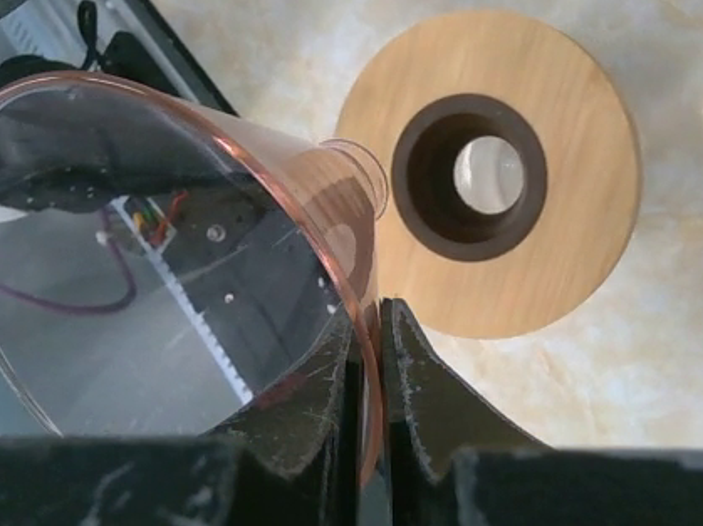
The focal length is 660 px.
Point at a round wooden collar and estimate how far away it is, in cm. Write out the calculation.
Location: (465, 76)
Edge pixels: (454, 13), (538, 327)
Size in the image = sqrt((538 - 454)^2 + (327 - 13)^2) = 325 px
True size ≈ 11.5 cm
Distance = focal length * true size / size in the image = 660 * 11.5 / 325 = 23.4 cm
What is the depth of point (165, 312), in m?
0.184
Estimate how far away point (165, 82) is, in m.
0.513
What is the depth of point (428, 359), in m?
0.104
